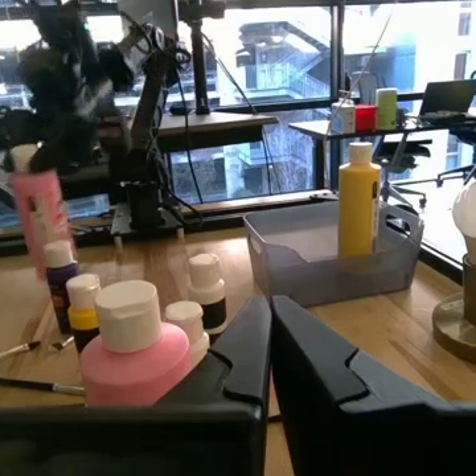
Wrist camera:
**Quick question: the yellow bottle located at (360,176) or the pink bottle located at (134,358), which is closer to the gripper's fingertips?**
pink bottle

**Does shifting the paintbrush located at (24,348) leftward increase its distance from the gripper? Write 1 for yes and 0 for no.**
1

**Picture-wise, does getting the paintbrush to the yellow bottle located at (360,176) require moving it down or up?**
up

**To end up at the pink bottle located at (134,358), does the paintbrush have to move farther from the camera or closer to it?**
closer

